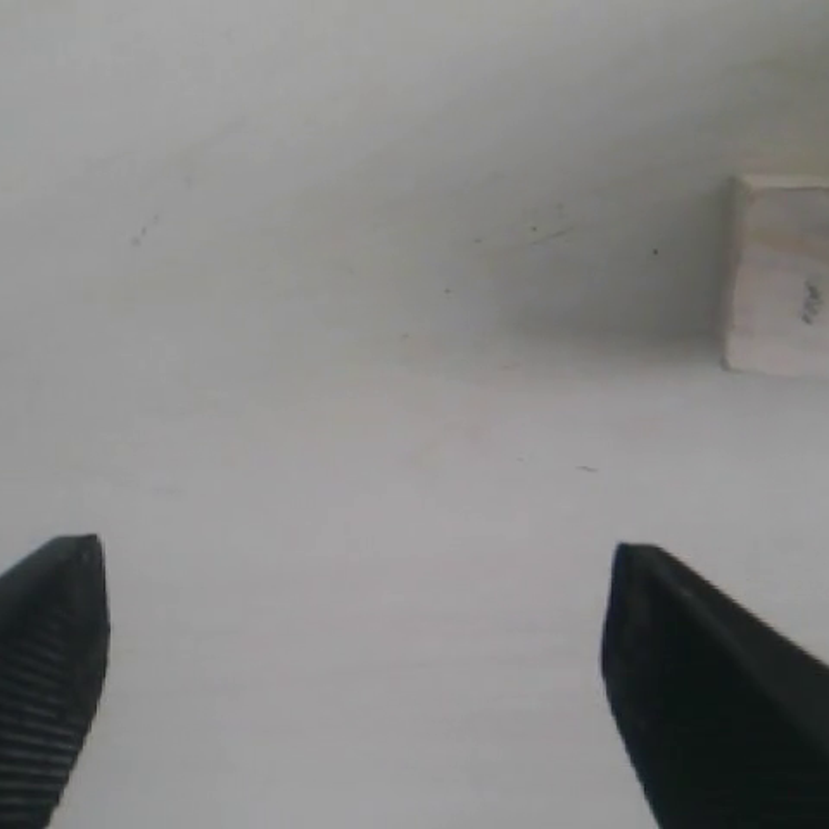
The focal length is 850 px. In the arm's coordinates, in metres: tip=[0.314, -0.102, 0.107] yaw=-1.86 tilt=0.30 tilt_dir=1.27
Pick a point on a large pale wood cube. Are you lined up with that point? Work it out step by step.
Large pale wood cube: at (821, 246)
Spot straight below the gripper: (500, 337)
Error right in the image ~ 0.066 m
Error up in the image ~ 0.036 m
Image right, in the arm's axes = (cos(yaw), sin(yaw)) = (cos(-1.86), sin(-1.86)) = (-0.285, -0.958)
Image up, in the arm's axes = (-sin(yaw), cos(yaw)) = (0.958, -0.285)
Move = error right * image right + error up * image up = 0.066 * (-0.285, -0.958) + 0.036 * (0.958, -0.285) = (0.016, -0.073) m
Goal = tip + move = (0.314, -0.102) + (0.016, -0.073) = (0.330, -0.175) m
Distance to move = sqrt(0.016**2 + (-0.073)**2) = 0.075 m
Lined up (within 0.02 m)? 0.075 >= 0.02, so no
